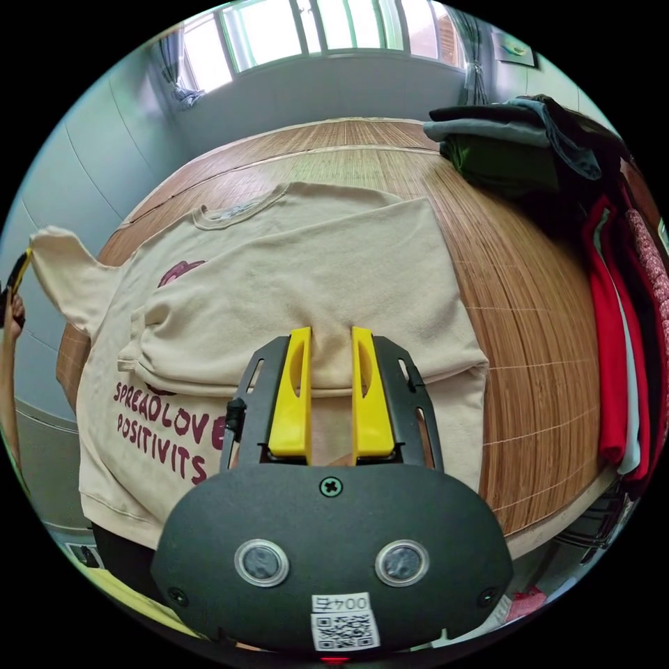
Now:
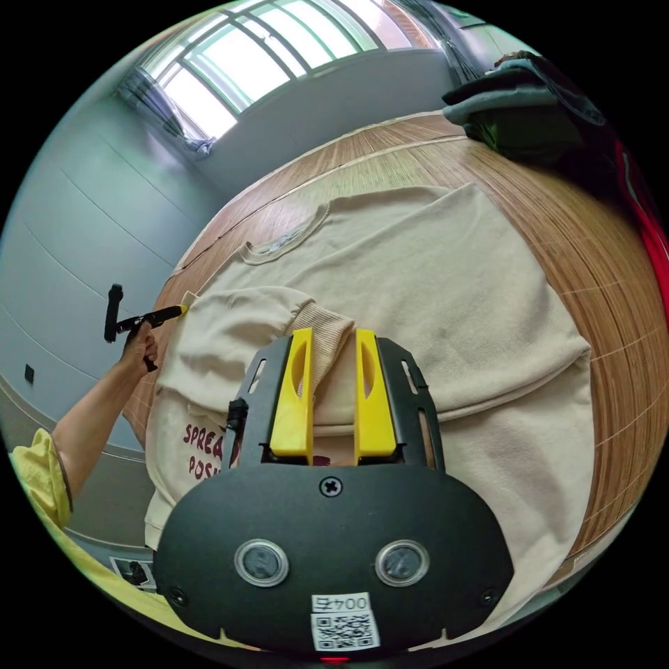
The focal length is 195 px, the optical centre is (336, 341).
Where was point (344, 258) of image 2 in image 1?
[284, 242]
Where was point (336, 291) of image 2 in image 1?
[269, 272]
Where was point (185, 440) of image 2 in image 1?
[115, 398]
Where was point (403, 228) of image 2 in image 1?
[344, 225]
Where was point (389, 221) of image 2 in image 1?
[335, 216]
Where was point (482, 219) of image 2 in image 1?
[419, 232]
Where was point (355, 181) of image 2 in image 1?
[320, 169]
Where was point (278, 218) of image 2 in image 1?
[232, 189]
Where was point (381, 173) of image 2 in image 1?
[341, 168]
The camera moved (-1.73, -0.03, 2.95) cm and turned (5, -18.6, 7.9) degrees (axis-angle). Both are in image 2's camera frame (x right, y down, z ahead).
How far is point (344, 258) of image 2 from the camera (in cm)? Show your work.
Same point in image 1: (284, 242)
Lens distortion: too large to triangulate
Estimated depth ≈ 26.4 cm
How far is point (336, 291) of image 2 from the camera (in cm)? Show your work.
Same point in image 1: (269, 272)
Lens distortion: small
With the camera's turn undone = (269, 272) rotated by (-5, 18.6, -7.9) degrees = (329, 299)
Disparity in y = 299 - 291 = 8 px, too small to triangulate
Estimated depth ≈ 24.4 cm
